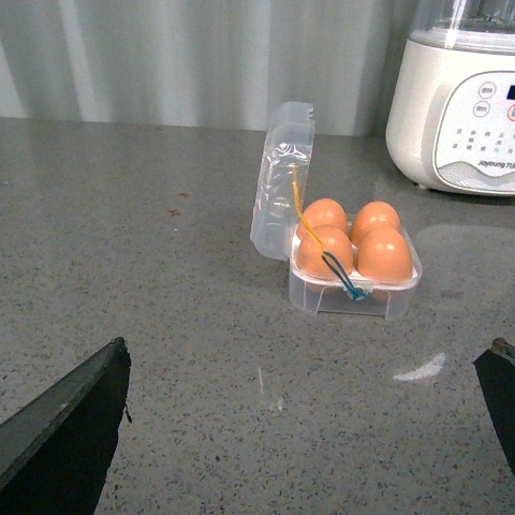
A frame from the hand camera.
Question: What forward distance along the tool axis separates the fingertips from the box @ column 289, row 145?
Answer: 19.3 centimetres

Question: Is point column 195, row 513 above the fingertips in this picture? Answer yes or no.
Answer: no

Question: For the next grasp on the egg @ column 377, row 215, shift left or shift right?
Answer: right

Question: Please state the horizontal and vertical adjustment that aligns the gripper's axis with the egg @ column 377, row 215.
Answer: right by 8.2 centimetres, down by 7.0 centimetres

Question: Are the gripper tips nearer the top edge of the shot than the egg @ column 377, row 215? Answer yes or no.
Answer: no

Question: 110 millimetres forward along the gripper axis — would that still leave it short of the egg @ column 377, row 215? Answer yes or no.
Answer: yes

